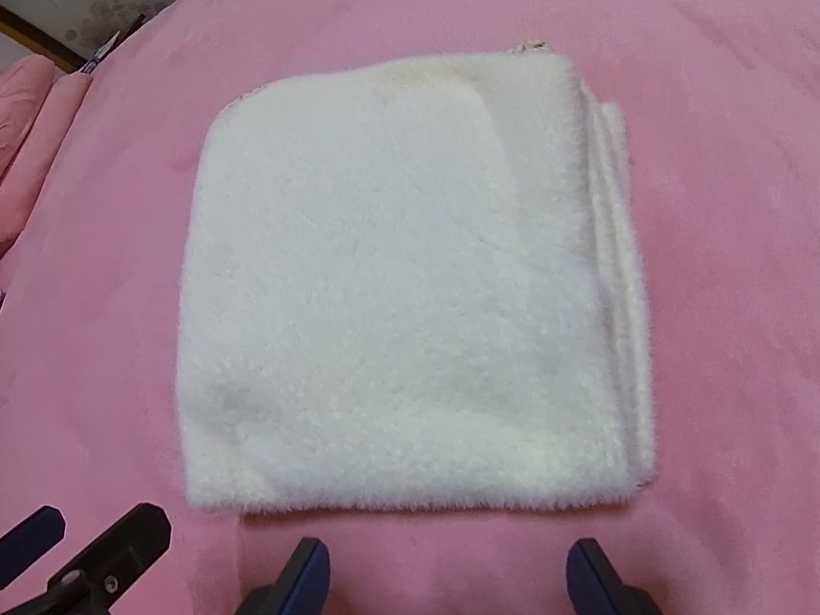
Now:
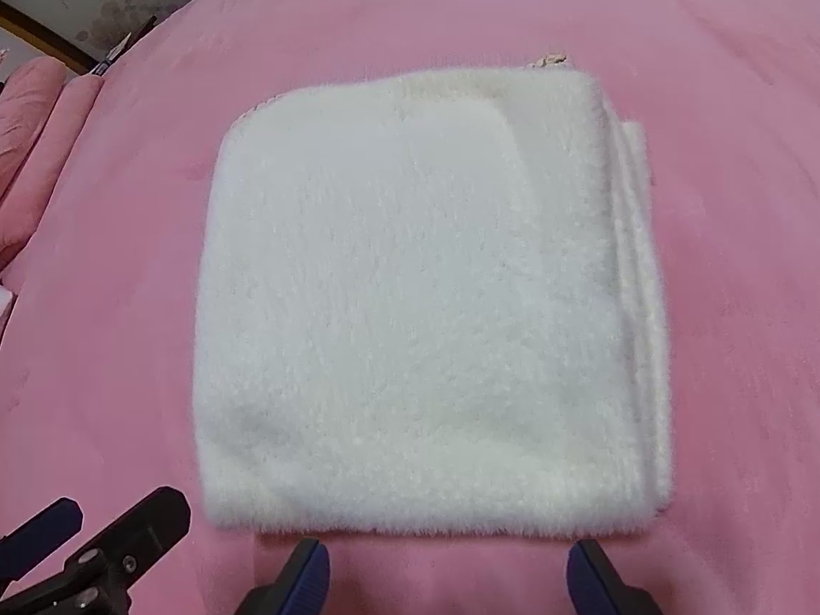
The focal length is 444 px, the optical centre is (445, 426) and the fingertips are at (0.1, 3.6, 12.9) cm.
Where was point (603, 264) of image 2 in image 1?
[580, 237]
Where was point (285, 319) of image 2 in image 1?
[266, 298]
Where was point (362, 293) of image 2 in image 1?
[341, 271]
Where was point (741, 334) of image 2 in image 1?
[721, 306]
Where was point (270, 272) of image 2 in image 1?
[252, 254]
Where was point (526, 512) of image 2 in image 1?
[506, 483]
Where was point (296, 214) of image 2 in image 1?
[278, 197]
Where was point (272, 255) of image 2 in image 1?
[254, 237]
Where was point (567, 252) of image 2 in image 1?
[544, 225]
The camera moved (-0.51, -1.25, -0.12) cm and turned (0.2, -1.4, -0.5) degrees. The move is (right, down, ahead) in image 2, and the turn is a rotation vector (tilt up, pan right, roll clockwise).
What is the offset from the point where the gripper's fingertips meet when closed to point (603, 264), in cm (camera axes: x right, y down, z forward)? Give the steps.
In image 1: (580, 237)
Lens distortion: too large to triangulate
Depth by eye ≈ 19.8 cm
Right of the camera ≈ 7.8 cm
Down from the camera ≈ -8.0 cm
From the fingertips = (right, down, depth) − fingertips = (7.8, -8.0, 19.8) − (0.1, 3.6, 12.9) = (7.7, -11.6, 6.9) cm
Would the fingertips close on that exact spot? no
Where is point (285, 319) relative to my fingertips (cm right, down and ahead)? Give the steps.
In image 1: (266, 298)
Lens distortion: too large to triangulate
Depth by eye ≈ 23.2 cm
Right of the camera ≈ -8.9 cm
Down from the camera ≈ -6.0 cm
From the fingertips = (right, down, depth) − fingertips = (-8.9, -6.0, 23.2) − (0.1, 3.6, 12.9) = (-9.0, -9.6, 10.3) cm
Would the fingertips close on that exact spot? no
